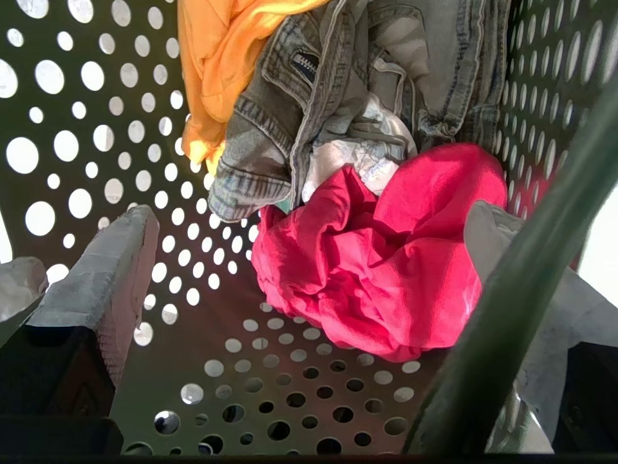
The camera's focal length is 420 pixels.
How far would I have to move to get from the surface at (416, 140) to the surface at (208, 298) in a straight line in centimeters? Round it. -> 22 cm
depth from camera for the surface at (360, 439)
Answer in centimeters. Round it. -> 29 cm
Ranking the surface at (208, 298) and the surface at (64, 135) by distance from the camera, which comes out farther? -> The surface at (208, 298)
